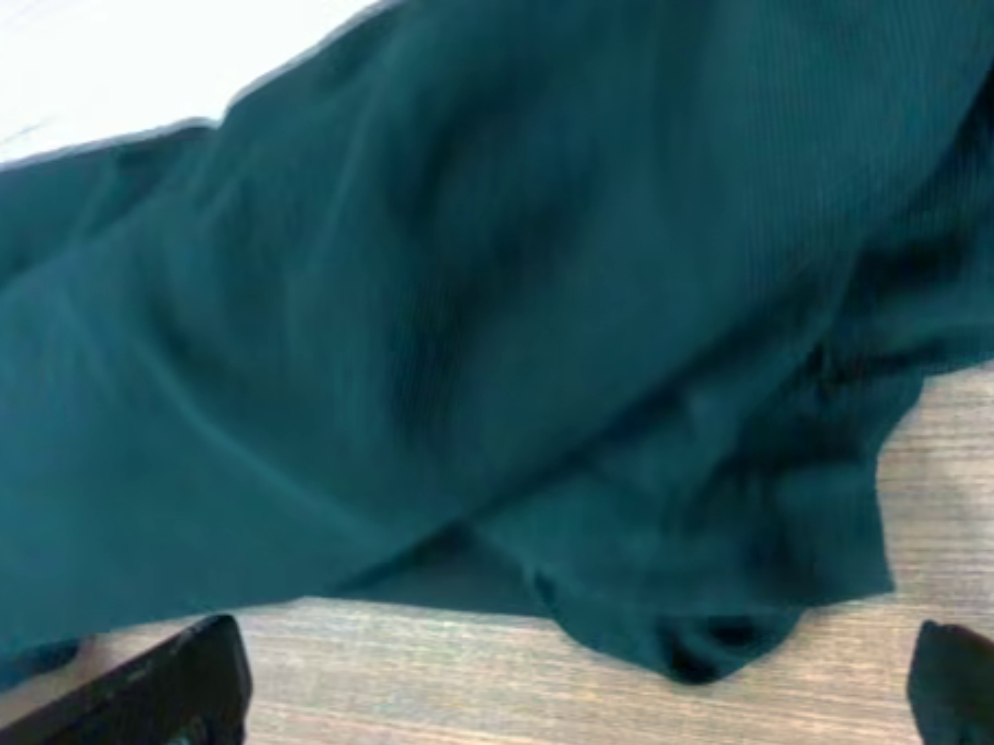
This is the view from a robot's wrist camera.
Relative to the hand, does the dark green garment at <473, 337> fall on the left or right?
Left
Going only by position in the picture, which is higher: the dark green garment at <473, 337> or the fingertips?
The dark green garment at <473, 337>
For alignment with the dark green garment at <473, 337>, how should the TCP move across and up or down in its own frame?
23 mm to the left and 25 mm up
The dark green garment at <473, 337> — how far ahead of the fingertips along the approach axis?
56 mm
